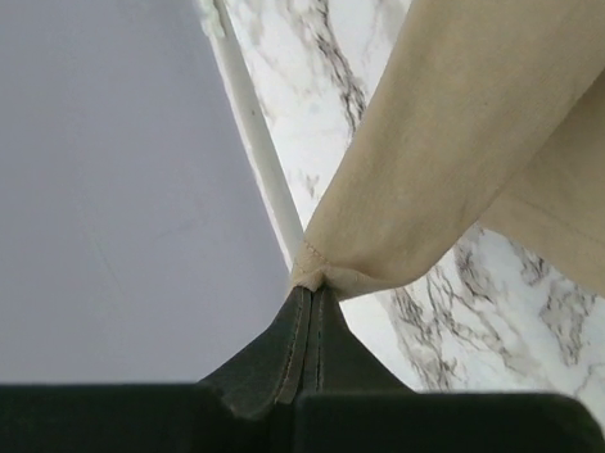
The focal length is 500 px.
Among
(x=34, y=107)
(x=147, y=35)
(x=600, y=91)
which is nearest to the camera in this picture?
(x=600, y=91)

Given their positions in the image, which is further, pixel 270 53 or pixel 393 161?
pixel 270 53

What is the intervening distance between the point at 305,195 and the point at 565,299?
0.525 feet

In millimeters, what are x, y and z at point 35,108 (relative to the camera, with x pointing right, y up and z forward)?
(-137, 61, 269)

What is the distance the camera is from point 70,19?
0.276 meters

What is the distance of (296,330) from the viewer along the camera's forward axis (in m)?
0.107

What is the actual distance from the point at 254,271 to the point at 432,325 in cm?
13.9

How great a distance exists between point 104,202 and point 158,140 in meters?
0.049

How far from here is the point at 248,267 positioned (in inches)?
14.04

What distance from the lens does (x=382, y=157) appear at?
13.6cm

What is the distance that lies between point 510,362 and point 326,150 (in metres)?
0.144

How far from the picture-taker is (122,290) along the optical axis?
30.3cm

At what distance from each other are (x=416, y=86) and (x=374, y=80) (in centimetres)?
10.1

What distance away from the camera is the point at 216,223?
33.9cm

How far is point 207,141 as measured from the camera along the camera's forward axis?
33.0 centimetres

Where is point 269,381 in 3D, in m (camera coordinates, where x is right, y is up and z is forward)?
(-0.005, -0.025, 0.080)

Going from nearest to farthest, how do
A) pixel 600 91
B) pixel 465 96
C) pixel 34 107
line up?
1. pixel 465 96
2. pixel 600 91
3. pixel 34 107

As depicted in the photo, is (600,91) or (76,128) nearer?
(600,91)

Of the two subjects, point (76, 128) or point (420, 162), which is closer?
point (420, 162)

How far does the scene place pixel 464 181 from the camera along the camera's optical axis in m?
0.139

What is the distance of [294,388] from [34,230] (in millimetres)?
240

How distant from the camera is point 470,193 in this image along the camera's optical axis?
141 millimetres

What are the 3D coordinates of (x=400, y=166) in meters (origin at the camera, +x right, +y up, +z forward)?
(0.027, 0.017, 0.137)
